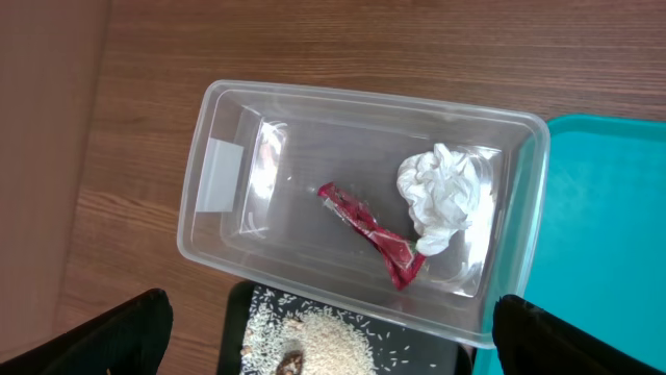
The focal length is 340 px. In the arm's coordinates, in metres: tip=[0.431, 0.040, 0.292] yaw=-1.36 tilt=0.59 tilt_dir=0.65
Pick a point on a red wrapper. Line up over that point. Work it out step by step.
Red wrapper: pixel (403, 260)
Spot straight below the gripper: (403, 239)
Gap right in the image ≈ -0.002 m
Gap up in the image ≈ -0.023 m
Image right, in the arm's axes = (cos(yaw), sin(yaw)) = (cos(-1.36), sin(-1.36)) = (0.209, -0.978)
Image up, in the arm's axes = (-sin(yaw), cos(yaw)) = (0.978, 0.209)
Move = gap right * image right + gap up * image up = -0.002 * (0.209, -0.978) + (-0.023) * (0.978, 0.209) = (-0.023, -0.003) m
Target = tip + move = (0.431, 0.040) + (-0.023, -0.003) = (0.408, 0.037) m
Length of the move = sqrt((-0.023)^2 + (-0.003)^2) = 0.023 m
Lined up before the move (within 0.02 m)? 0.023 >= 0.02, so no
